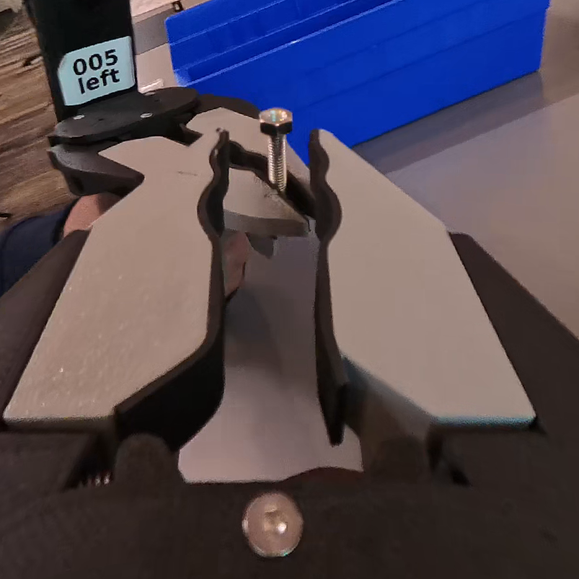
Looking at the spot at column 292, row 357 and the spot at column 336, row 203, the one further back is the spot at column 292, row 357.
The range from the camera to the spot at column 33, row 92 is 354.0 cm.
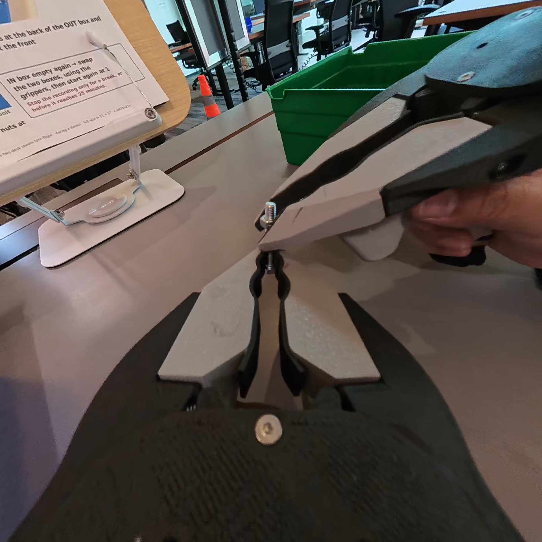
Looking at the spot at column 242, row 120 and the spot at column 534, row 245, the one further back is the spot at column 242, row 120.
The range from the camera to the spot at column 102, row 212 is 36.4 cm.
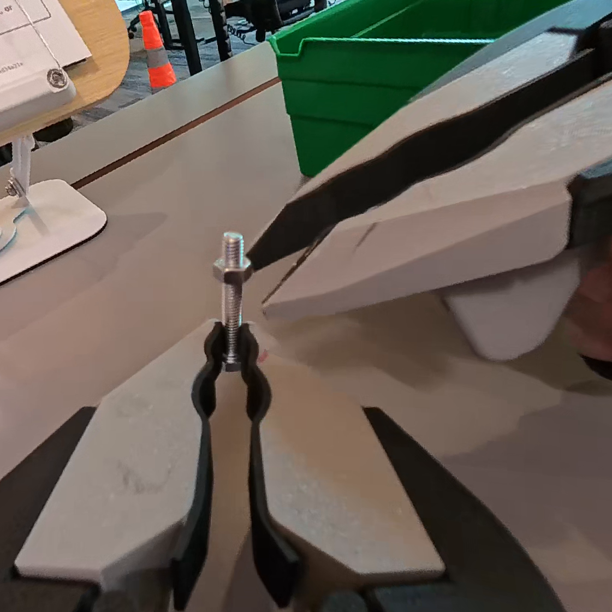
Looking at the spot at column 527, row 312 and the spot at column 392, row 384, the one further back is the spot at column 392, row 384.
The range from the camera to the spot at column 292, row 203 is 13.0 cm.
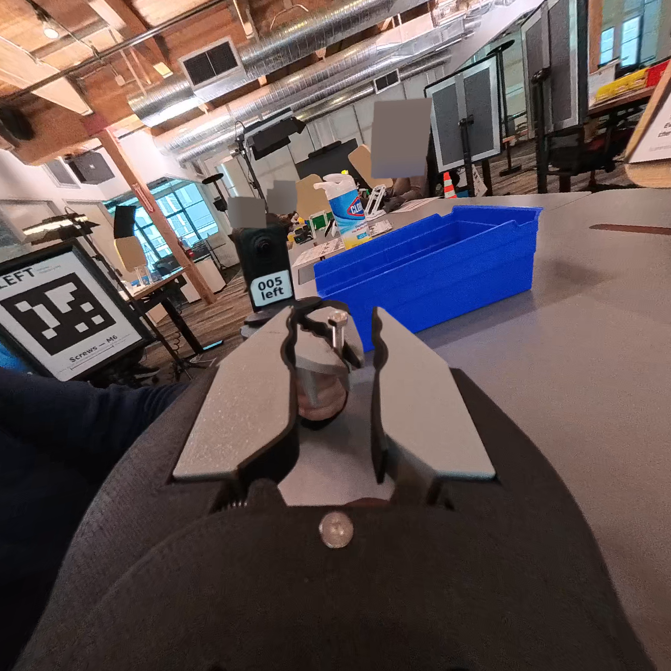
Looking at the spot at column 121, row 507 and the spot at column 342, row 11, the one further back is the spot at column 342, row 11.
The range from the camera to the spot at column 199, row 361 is 287.0 cm.
